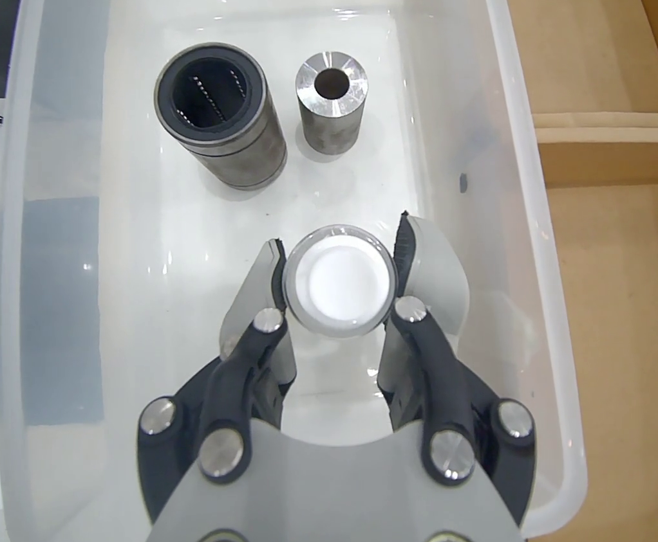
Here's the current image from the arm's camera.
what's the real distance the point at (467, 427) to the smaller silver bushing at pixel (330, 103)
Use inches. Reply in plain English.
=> The estimated distance from the smaller silver bushing at pixel (330, 103) to the point at (467, 427) is 6 in.
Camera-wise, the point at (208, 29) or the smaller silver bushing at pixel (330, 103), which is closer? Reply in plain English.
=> Of the two, the point at (208, 29) and the smaller silver bushing at pixel (330, 103), the one nearest the camera is the smaller silver bushing at pixel (330, 103).
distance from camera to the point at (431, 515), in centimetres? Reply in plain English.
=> The camera sees the point at (431, 515) at a depth of 5 cm.
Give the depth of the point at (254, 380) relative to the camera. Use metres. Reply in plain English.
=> In camera coordinates, the point at (254, 380) has a depth of 0.08 m.
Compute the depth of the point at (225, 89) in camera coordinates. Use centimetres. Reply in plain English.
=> From where the picture was taken, the point at (225, 89) is about 16 cm away.
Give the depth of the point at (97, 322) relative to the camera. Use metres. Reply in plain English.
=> The distance from the camera to the point at (97, 322) is 0.19 m.
